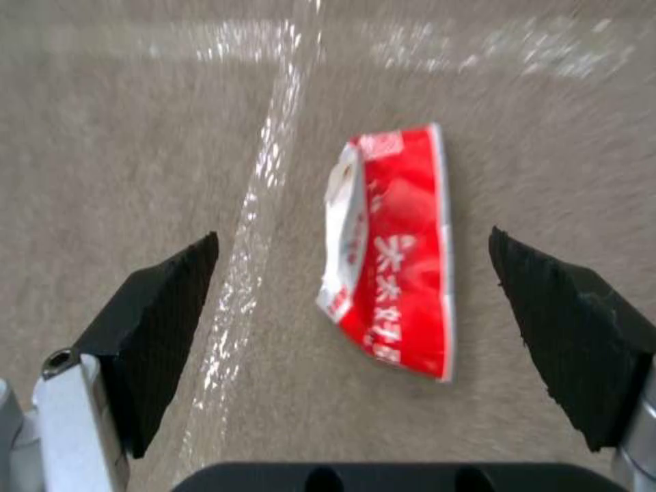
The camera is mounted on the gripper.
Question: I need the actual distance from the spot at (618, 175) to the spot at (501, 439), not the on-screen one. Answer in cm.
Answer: Around 17.9 cm

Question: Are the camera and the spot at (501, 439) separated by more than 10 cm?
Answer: Yes

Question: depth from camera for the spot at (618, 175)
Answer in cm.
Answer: Around 25.9 cm

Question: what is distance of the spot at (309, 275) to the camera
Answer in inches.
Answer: Around 12.1 in

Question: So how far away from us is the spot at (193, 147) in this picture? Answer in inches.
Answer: Around 14.9 in

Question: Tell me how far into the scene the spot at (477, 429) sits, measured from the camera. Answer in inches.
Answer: Around 9.8 in

